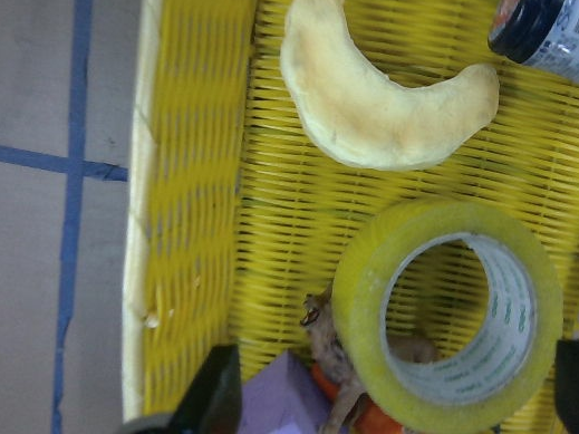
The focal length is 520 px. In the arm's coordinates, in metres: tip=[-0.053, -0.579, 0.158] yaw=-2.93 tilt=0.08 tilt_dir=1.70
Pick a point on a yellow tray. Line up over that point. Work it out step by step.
Yellow tray: pixel (243, 221)
Going straight down, the gripper lands at: (384, 261)
Offset right in the picture ≈ -0.079 m
Offset up in the picture ≈ 0.002 m
Picture right, in the arm's axes = (cos(yaw), sin(yaw)) = (cos(-2.93), sin(-2.93)) = (-0.978, -0.210)
Picture up, in the arm's axes = (-sin(yaw), cos(yaw)) = (0.210, -0.978)
Move = offset right × picture right + offset up × picture up = -0.079 × (-0.978, -0.210) + 0.002 × (0.210, -0.978) = (0.078, 0.015) m
Target = tip + move = (-0.053, -0.579) + (0.078, 0.015) = (0.025, -0.564) m
Distance to move = √(0.078² + 0.015²) = 0.079 m
Lined up to begin with (within 0.02 m)? 0.079 ≥ 0.02, so no
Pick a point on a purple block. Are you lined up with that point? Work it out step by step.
Purple block: pixel (282, 399)
Going straight down, the gripper lands at: (384, 261)
Offset right in the picture ≈ -0.054 m
Offset up in the picture ≈ -0.085 m
Picture right, in the arm's axes = (cos(yaw), sin(yaw)) = (cos(-2.93), sin(-2.93)) = (-0.978, -0.210)
Picture up, in the arm's axes = (-sin(yaw), cos(yaw)) = (0.210, -0.978)
Move = offset right × picture right + offset up × picture up = -0.054 × (-0.978, -0.210) + (-0.085) × (0.210, -0.978) = (0.035, 0.094) m
Target = tip + move = (-0.053, -0.579) + (0.035, 0.094) = (-0.018, -0.485) m
Distance to move = √(0.035² + 0.094²) = 0.100 m
Lined up (within 0.02 m)? 0.100 ≥ 0.02, so no
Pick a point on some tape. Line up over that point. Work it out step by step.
Tape: pixel (461, 394)
Going straight down, the gripper lands at: (384, 261)
Offset right in the picture ≈ 0.036 m
Offset up in the picture ≈ -0.069 m
Picture right, in the arm's axes = (cos(yaw), sin(yaw)) = (cos(-2.93), sin(-2.93)) = (-0.978, -0.210)
Picture up, in the arm's axes = (-sin(yaw), cos(yaw)) = (0.210, -0.978)
Move = offset right × picture right + offset up × picture up = 0.036 × (-0.978, -0.210) + (-0.069) × (0.210, -0.978) = (-0.050, 0.060) m
Target = tip + move = (-0.053, -0.579) + (-0.050, 0.060) = (-0.103, -0.519) m
Distance to move = √((-0.050)² + 0.060²) = 0.078 m
Lined up to begin with (within 0.02 m)? 0.078 ≥ 0.02, so no
